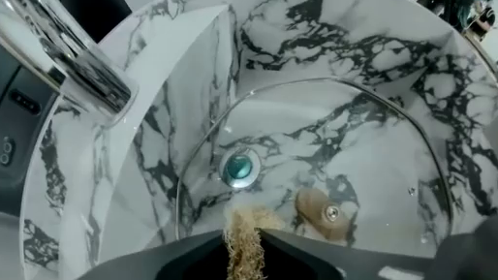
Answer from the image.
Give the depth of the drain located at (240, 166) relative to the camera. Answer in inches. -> 8.0 inches.
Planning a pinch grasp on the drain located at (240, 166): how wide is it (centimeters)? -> 5.8 centimeters.
